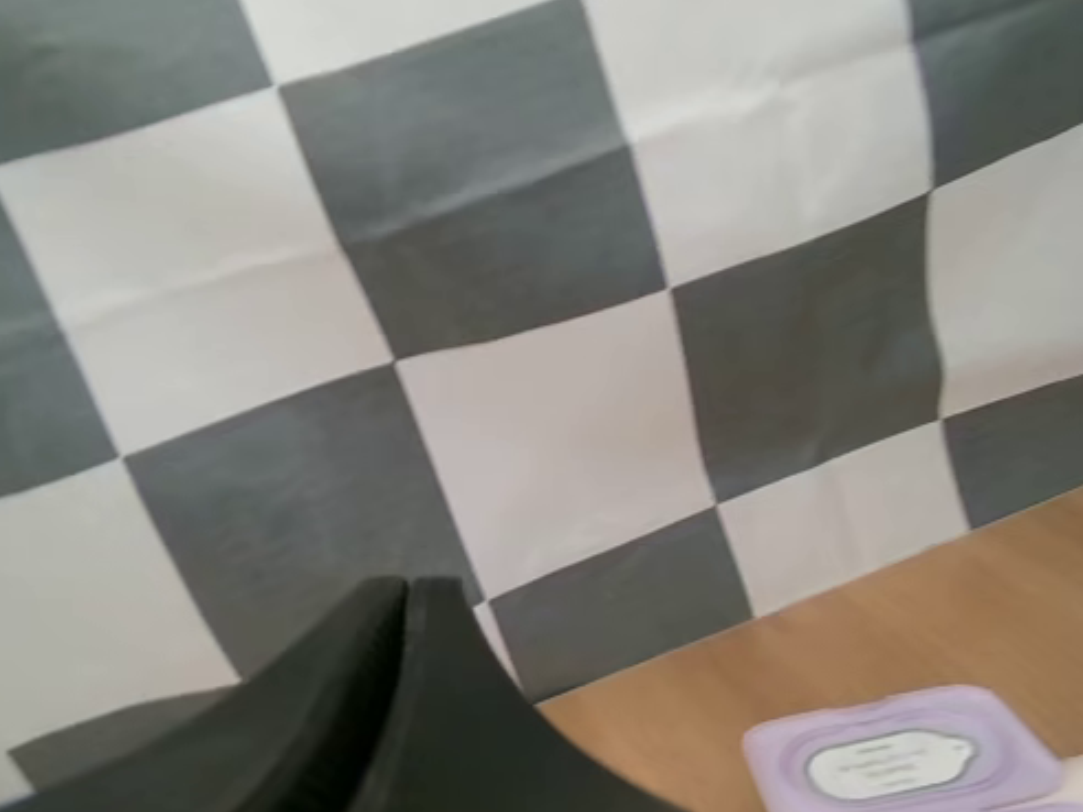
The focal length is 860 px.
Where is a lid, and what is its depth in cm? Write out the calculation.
Pixel: (934, 753)
Edges: (761, 789), (1033, 735)
Size in pixels = √((1033 − 761)² + (789 − 735)²) = 277 px
True size ≈ 11.0 cm
Depth = focal length × true size / size in pixels = 860 × 11.0 / 277 = 34.2 cm
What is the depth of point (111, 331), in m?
0.43
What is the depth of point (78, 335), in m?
0.43
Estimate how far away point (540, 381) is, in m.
0.48
